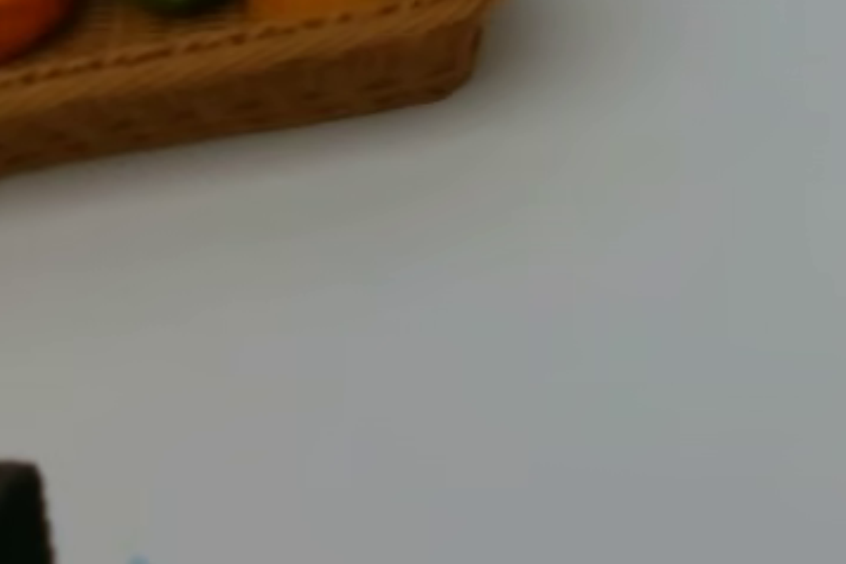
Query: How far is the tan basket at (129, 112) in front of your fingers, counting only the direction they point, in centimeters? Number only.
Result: 39.1
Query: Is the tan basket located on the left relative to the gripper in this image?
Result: Yes
